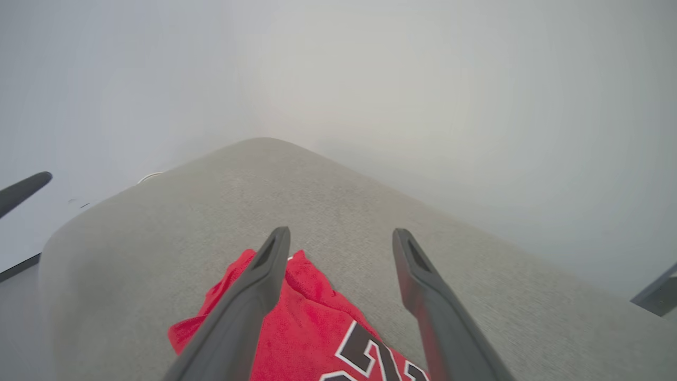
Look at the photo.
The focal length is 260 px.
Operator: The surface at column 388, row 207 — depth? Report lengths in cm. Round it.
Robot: Approx. 42 cm
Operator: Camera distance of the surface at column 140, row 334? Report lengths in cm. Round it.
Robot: Approx. 29 cm
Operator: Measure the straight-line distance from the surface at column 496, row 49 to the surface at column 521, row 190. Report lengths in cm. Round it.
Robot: Approx. 26 cm
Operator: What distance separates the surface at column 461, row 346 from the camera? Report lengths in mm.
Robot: Approx. 59 mm
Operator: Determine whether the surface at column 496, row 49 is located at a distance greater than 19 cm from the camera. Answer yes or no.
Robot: Yes
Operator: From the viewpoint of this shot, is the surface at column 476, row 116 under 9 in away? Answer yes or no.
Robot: No
